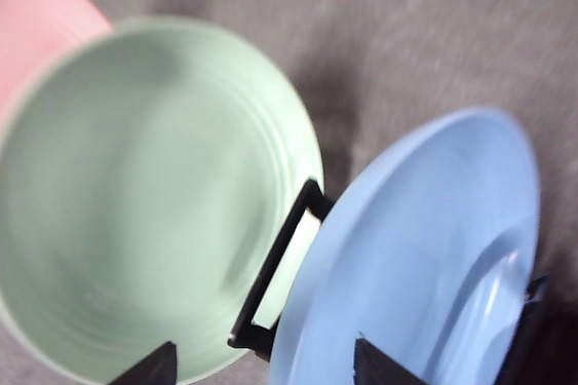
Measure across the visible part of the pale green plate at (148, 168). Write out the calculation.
Real size ≈ 19.1 cm
Edges: (60, 370), (220, 29)
Size in pixels = √((220 - 60)² + (370 - 29)²) = 377 px
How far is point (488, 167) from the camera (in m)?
0.23
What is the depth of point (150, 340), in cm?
27.1
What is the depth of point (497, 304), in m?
0.28
